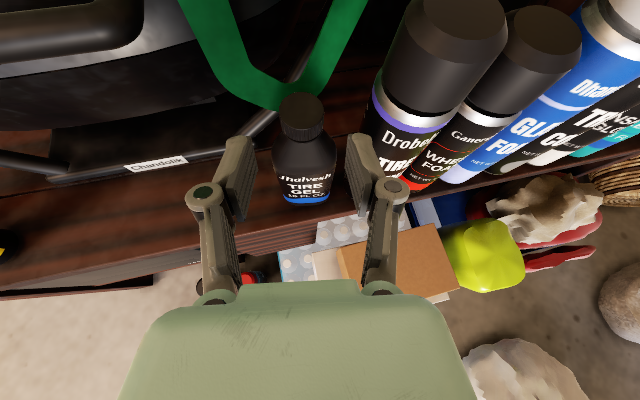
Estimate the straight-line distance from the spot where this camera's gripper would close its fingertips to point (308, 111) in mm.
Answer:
59

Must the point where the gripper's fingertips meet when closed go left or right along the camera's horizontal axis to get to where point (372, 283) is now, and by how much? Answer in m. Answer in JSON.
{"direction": "right", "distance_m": 0.027}

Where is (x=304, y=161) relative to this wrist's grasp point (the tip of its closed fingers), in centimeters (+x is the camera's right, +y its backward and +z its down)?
(-0.3, -8.1, -1.5)

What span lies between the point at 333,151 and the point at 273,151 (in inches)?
2.23

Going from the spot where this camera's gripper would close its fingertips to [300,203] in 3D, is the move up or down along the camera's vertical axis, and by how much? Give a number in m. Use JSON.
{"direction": "down", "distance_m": 0.025}

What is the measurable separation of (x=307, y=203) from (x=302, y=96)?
0.177 m

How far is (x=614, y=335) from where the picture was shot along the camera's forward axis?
0.909 meters

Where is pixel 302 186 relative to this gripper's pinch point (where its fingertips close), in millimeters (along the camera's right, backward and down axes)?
(-9, -132, 5)

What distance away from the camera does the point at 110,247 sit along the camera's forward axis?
32.1 cm

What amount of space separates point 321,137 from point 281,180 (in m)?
0.079

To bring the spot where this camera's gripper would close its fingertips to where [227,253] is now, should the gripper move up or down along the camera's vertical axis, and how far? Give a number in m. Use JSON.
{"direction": "down", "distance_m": 0.039}

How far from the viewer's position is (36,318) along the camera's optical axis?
86.0 cm

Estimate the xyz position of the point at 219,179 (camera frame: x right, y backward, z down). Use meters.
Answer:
(-0.045, -0.105, -0.009)

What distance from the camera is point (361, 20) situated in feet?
1.292

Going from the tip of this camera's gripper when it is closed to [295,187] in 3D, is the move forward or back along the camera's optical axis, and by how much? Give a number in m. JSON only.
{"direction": "forward", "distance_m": 0.135}

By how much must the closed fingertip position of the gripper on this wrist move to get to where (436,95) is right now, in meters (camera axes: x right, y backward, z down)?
(0.082, -0.008, -0.043)

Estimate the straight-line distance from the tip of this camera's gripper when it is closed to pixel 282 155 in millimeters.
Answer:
83

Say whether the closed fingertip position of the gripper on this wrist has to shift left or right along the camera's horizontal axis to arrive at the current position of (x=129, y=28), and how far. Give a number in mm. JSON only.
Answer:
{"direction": "left", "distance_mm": 101}

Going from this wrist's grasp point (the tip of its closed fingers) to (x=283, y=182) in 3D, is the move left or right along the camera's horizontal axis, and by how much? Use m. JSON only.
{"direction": "left", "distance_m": 0.030}

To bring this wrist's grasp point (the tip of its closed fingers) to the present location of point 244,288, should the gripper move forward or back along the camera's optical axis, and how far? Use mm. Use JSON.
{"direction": "back", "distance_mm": 72}
